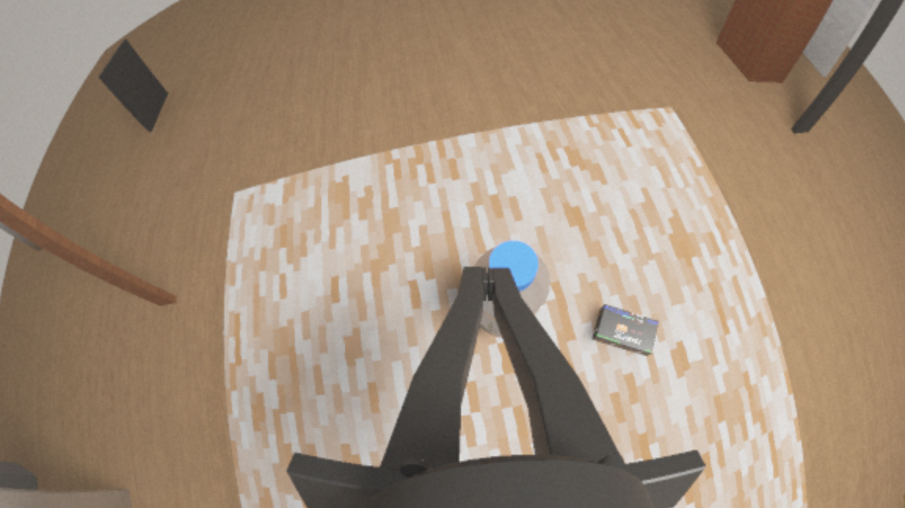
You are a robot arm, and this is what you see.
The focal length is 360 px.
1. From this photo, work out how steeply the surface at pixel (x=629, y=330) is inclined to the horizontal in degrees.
0
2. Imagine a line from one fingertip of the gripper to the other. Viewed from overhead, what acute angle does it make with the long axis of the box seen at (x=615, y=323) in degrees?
19
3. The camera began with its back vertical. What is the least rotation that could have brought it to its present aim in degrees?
67
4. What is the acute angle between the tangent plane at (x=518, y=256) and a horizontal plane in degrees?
0
